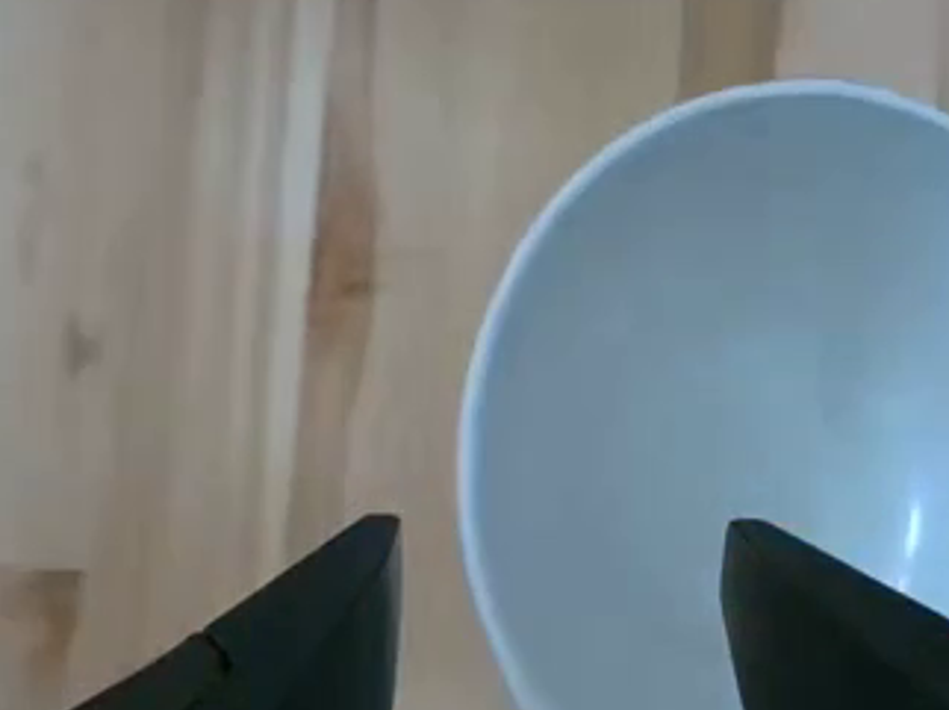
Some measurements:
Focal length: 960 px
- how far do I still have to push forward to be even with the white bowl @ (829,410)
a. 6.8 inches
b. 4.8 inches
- b. 4.8 inches
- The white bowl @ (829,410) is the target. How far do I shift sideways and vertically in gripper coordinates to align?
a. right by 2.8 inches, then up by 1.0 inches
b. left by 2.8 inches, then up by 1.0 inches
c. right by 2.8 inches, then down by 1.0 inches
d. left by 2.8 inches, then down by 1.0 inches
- c. right by 2.8 inches, then down by 1.0 inches
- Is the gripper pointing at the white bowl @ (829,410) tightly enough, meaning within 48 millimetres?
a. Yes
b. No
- b. No
